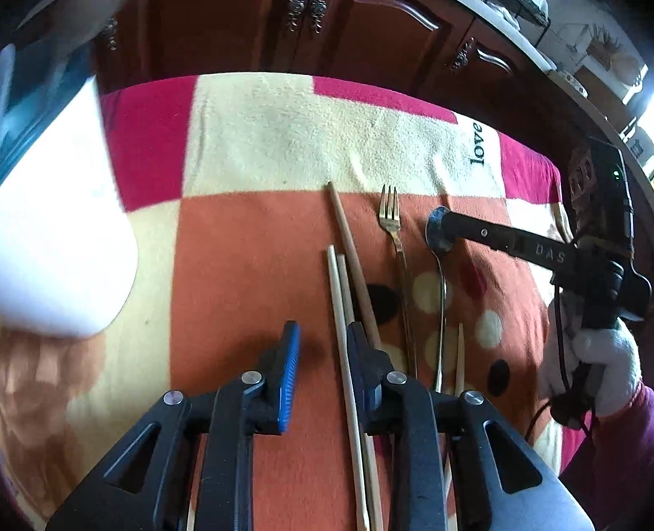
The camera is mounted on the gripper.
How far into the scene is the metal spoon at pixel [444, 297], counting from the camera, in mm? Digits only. 176
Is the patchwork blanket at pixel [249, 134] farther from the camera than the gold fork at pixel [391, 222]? no
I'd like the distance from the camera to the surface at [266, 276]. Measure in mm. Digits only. 149
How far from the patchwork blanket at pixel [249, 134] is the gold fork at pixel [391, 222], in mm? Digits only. 126
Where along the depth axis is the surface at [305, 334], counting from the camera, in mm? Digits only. 140
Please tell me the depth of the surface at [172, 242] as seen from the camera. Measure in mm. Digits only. 141
